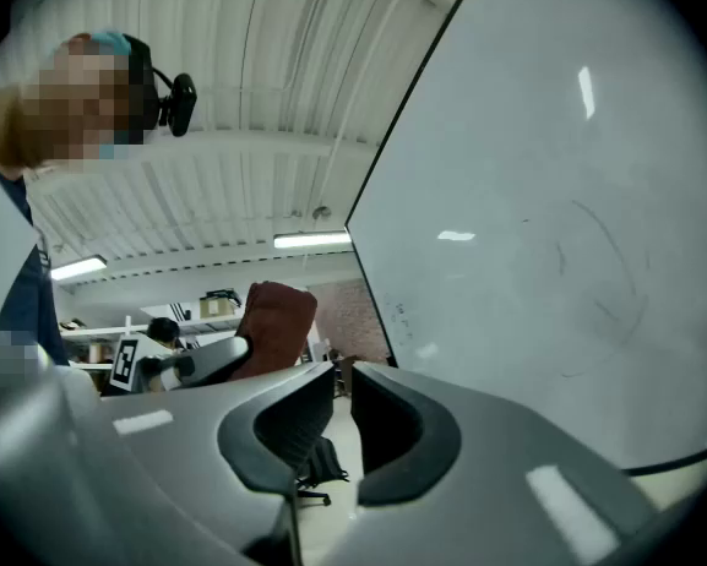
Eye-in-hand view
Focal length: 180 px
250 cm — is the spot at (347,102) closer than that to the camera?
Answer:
Yep
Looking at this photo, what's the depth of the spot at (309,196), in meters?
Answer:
1.93 m
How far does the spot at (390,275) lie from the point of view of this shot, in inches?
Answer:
22 in
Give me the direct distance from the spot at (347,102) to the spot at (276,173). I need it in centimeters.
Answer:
91 cm
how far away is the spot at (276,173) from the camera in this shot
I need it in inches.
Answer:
60 in
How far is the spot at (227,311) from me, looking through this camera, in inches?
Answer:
73 in
